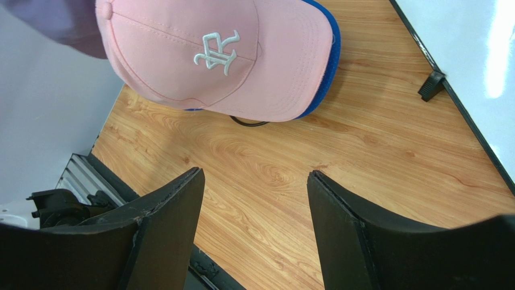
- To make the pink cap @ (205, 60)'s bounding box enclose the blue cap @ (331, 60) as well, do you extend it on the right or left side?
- right
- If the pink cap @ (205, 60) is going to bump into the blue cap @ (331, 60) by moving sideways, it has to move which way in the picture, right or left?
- right
